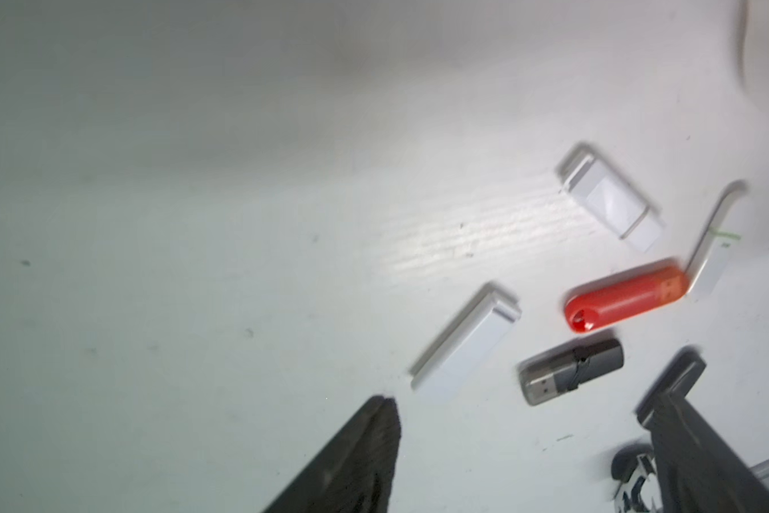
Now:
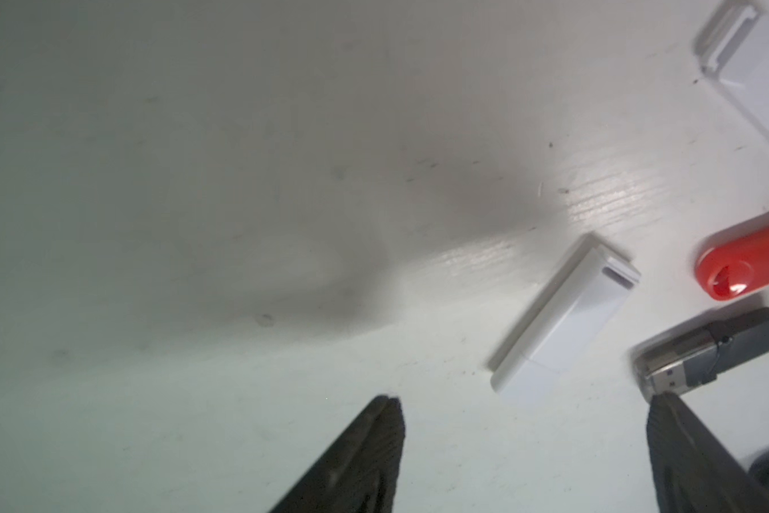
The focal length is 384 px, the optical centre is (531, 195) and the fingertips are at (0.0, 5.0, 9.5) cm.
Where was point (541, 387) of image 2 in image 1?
[448, 390]
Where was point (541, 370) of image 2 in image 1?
[449, 377]
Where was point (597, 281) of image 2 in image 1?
[490, 317]
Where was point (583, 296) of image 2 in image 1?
[480, 326]
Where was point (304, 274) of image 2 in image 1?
[281, 303]
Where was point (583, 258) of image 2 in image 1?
[481, 300]
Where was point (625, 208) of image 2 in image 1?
[513, 267]
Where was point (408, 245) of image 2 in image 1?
[357, 286]
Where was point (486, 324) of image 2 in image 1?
[410, 341]
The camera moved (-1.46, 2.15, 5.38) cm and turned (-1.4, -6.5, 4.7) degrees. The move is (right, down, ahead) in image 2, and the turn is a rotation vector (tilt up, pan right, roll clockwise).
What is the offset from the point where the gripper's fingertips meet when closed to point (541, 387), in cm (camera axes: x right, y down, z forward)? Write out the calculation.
In image 1: (448, 390)
Lens distortion: small, but non-square pixels can throw off triangulation
Depth ≈ 12.6 cm
Right of the camera ≈ 0.3 cm
Down from the camera ≈ 5.9 cm
Offset = (right, down, depth) − fingertips = (0.3, 5.9, 12.6) − (0.0, 5.0, 9.5) = (0.3, 0.9, 3.1) cm
Is that point where the fingertips would close? no
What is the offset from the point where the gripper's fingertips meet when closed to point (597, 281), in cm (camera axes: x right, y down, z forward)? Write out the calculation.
In image 1: (490, 317)
Lens distortion: small
Without the rotation = (490, 317) rotated by (1.4, 6.5, -4.7) degrees = (543, 307)
Parallax in x = 543 − 597 = -54 px
Pixels from centre = 543 − 531 = 12 px
Depth = (focal length × move right − pixels from centre × move ahead) ÷ parallax = (384 × (-1.46) − 12 × 5.38) ÷ (-54) = (-560.64 − 64.56) ÷ (-54) = -625.2 ÷ (-54) = 11.6 cm
Right of the camera ≈ 2.0 cm
Down from the camera ≈ 2.4 cm
Offset = (right, down, depth) − fingertips = (2.0, 2.4, 11.6) − (0.0, 5.0, 9.5) = (2.0, -2.6, 2.1) cm
Is that point where the fingertips would close? no
